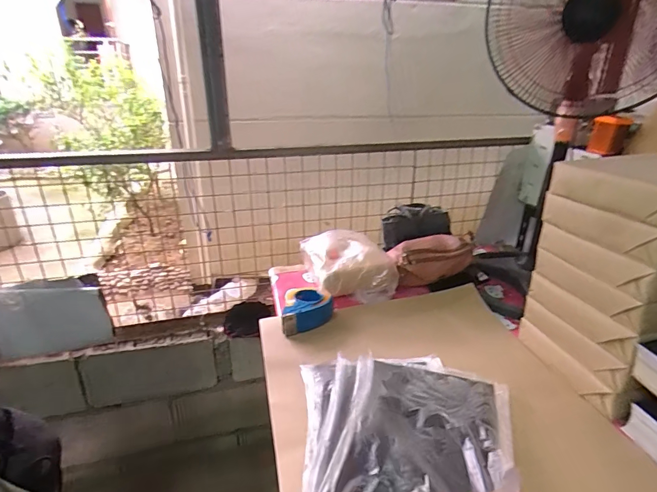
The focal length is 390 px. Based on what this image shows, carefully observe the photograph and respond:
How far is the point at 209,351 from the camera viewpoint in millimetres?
1273

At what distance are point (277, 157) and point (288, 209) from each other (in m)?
0.172

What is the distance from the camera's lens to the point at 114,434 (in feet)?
4.398

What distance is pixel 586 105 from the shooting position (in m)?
0.921

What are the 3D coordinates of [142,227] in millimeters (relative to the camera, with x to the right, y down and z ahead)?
(-556, -56, 1168)

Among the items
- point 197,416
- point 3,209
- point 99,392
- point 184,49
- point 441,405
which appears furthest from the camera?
point 184,49

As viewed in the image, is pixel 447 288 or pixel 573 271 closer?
pixel 573 271

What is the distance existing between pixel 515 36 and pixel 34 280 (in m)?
1.409

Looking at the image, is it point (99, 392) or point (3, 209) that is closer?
point (3, 209)

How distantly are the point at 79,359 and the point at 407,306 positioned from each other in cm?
99.6

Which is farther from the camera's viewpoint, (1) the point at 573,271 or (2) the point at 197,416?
(2) the point at 197,416

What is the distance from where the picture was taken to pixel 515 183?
1.389 metres

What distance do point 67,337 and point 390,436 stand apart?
3.341 ft

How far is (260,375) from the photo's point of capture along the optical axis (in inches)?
54.24

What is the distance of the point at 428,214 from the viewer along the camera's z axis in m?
1.312

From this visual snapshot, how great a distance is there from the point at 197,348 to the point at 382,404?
2.505ft

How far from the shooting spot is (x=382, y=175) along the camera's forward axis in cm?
130.8

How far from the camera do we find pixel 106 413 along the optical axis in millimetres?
1280

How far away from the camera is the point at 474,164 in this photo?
1.365 meters

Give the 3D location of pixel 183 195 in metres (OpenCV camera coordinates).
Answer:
(-0.437, -0.152, 1.176)

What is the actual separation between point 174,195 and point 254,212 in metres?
0.239

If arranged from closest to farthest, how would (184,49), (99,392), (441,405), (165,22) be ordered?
(441,405) → (99,392) → (165,22) → (184,49)

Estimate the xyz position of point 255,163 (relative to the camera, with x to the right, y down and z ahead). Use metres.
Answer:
(-0.220, -0.250, 1.180)
